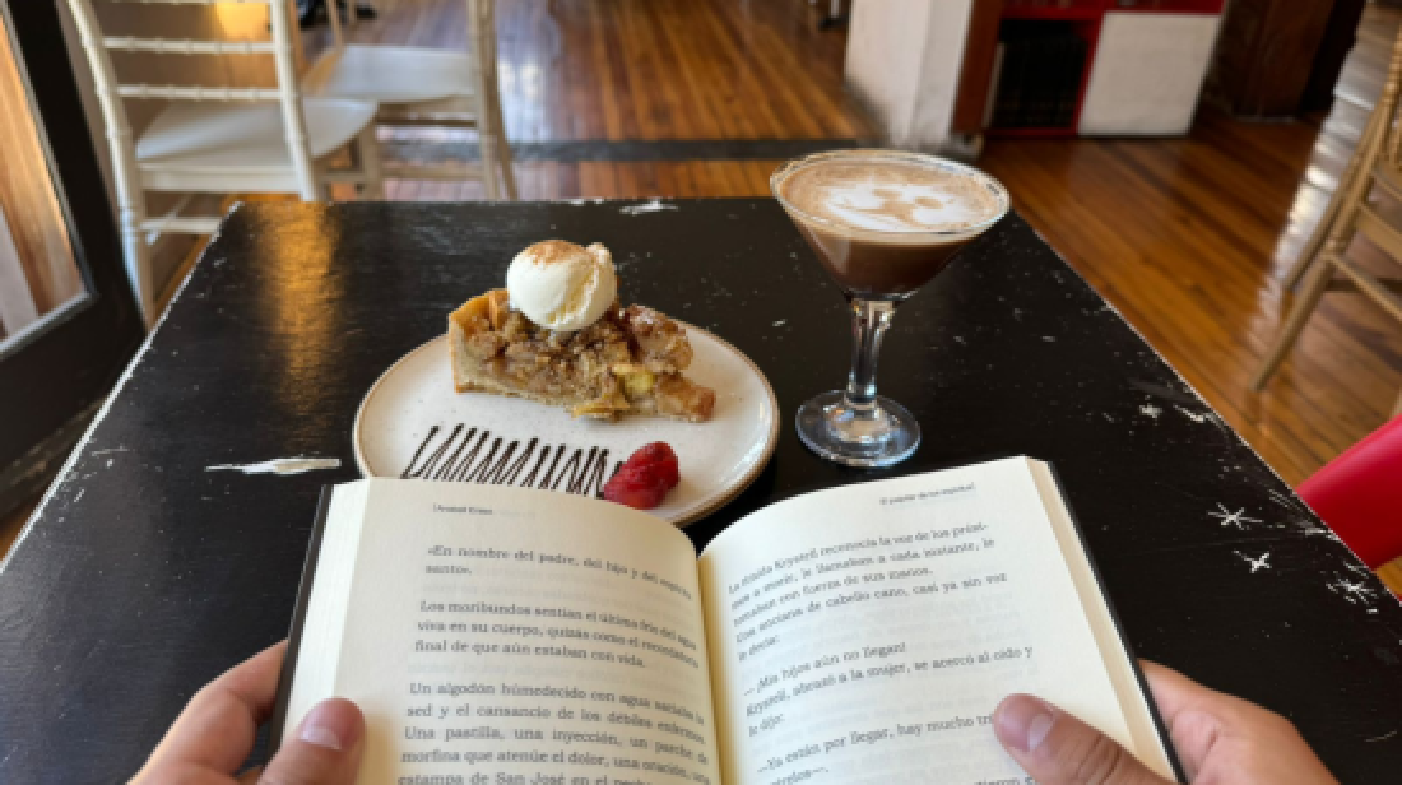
Question: Give me a length estimate for the stemmed cocktail glass. No need to be exact. Tell me briefly.
Answer: Physically, the stemmed cocktail glass is about 16 cm in length.

Question: Need the white ceramic plate's length. No need to be exact. Tell me briefly.
Answer: A ruler laid along the white ceramic plate would read about 21 cm.

Question: Along the viewing direction, how far away is the white ceramic plate? No need to be exact. Tell me briefly.
Answer: The estimated depth of the white ceramic plate from the camera is 56 cm.

Question: Sanity check: how long is the glass base really? No need to be exact. Tell me briefly.
Answer: The estimated length of the glass base is 6 cm.

